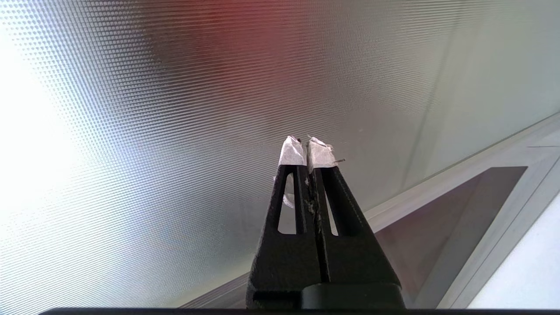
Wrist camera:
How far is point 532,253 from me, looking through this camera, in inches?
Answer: 18.5in
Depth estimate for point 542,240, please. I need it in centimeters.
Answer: 45.4cm
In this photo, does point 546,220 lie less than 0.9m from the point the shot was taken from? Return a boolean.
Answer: true
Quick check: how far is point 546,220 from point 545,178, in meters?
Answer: 0.084m
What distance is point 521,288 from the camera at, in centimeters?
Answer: 50.3cm
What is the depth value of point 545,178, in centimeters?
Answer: 40.4cm
